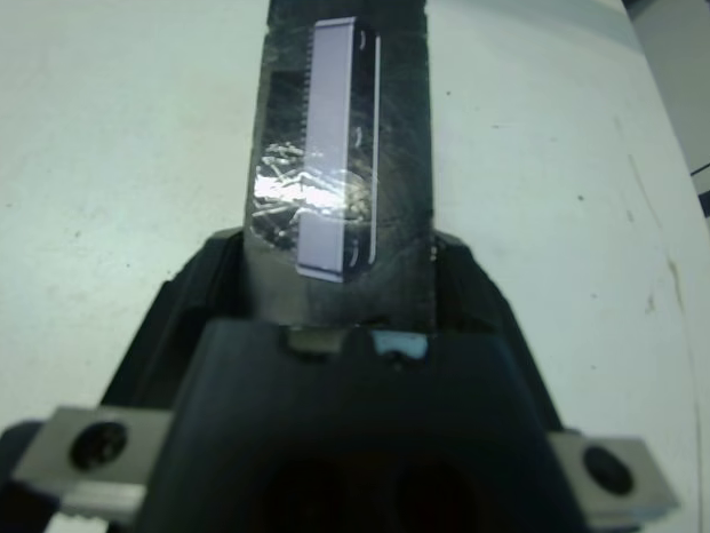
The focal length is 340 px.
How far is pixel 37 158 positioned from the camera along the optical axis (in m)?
0.11

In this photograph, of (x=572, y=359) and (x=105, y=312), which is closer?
(x=105, y=312)

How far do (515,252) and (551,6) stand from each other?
22.6cm

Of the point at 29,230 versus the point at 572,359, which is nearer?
the point at 29,230

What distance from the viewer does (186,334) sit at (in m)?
0.07

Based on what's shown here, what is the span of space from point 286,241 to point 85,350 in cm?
7.1

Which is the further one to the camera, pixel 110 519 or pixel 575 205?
pixel 575 205

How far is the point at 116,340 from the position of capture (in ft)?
0.33

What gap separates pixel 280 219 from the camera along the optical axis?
0.320ft

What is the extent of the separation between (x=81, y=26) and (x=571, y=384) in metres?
0.26

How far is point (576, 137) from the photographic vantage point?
0.21 metres

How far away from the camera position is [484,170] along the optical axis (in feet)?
0.58

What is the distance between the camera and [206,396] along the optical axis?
0.05m

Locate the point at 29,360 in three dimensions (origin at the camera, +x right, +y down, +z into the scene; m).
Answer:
(-0.097, 0.028, 0.093)

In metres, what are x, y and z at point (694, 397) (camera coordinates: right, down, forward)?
(0.162, 0.063, 0.166)

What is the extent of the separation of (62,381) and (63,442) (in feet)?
0.21

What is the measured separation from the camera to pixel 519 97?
0.680 ft

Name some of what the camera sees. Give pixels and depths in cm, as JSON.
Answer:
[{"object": "lid", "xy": [342, 161], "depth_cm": 10.2}]
